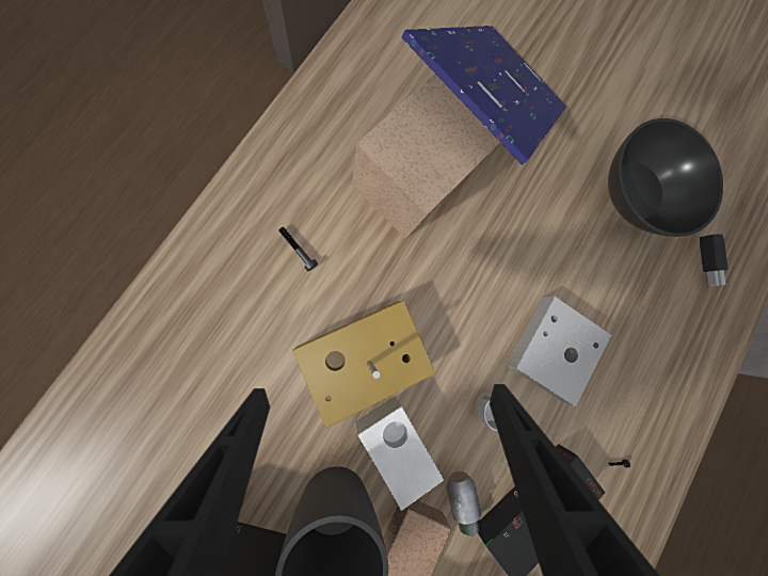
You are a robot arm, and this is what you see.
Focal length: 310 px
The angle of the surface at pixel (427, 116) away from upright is 90°.
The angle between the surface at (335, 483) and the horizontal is 84°.
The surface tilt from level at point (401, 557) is 0°.
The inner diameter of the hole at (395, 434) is 20 mm.
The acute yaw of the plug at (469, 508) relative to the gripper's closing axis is 78°.
